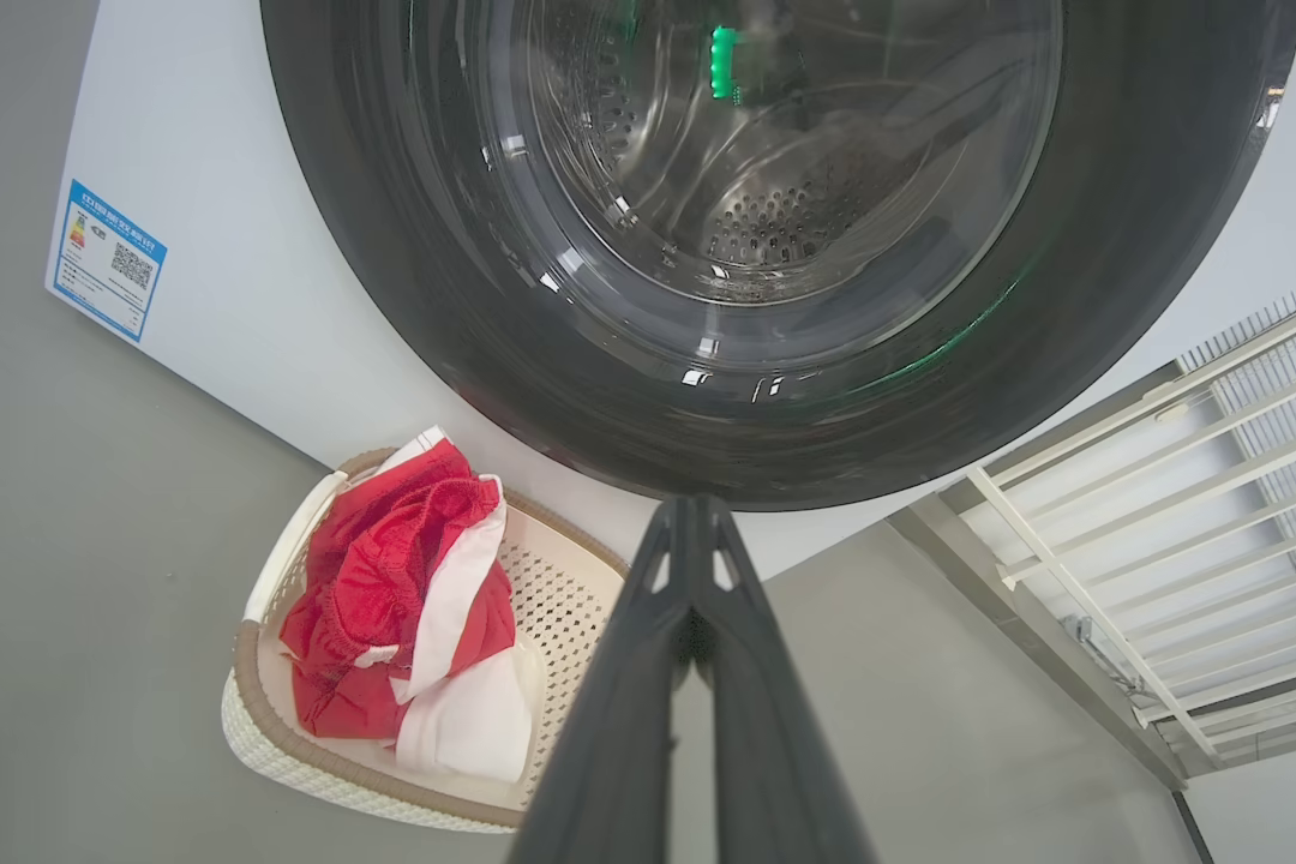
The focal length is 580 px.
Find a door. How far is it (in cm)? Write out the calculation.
Location: (1121, 301)
Edges: (345, 256), (1204, 256)
Span in the image = 1204 - 345 = 859 px
Actual span ≈ 45.7 cm
Distance = focal length * actual span / span in the image = 580 * 45.7 / 859 = 30.9 cm
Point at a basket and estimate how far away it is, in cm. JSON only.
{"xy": [571, 575], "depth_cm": 52.1}
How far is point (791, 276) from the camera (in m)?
0.379
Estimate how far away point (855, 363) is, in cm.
36.3
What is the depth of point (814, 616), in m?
0.964
